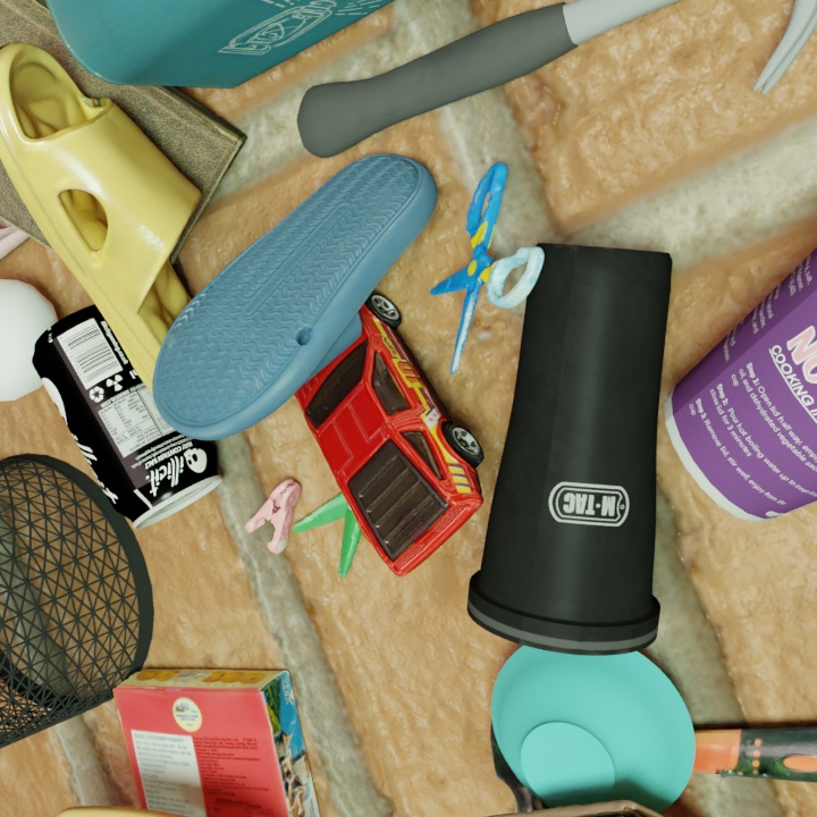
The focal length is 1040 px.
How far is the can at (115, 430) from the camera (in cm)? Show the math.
Opposite edges: (68, 315), (184, 508)
True size parallel to the image plane ≈ 15.8 cm
Apparent size = √((184 - 68)² + (508 - 315)²) = 225 px
Distance = focal length · true size / apparent size = 1040 · 15.8 / 225 = 73.0 cm
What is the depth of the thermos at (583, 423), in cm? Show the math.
Opposite edges: (578, 246), (562, 651)
True size parallel to the image plane ≈ 22.1 cm
Apparent size = √((578 - 562)² + (651 - 246)²) = 405 px
Distance = focal length · true size / apparent size = 1040 · 22.1 / 405 = 56.8 cm
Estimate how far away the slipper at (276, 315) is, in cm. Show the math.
Opposite edges: (164, 419), (431, 174)
True size parallel to the image plane ≈ 21.2 cm
Apparent size = √((431 - 164)² + (419 - 174)²) = 362 px
Distance = focal length · true size / apparent size = 1040 · 21.2 / 362 = 60.9 cm
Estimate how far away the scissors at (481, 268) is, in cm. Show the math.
Opposite edges: (500, 162), (451, 373)
True size parallel to the image plane ≈ 12.1 cm
Apparent size = √((500 - 451)² + (373 - 162)²) = 217 px
Distance = focal length · true size / apparent size = 1040 · 12.1 / 217 = 58.0 cm
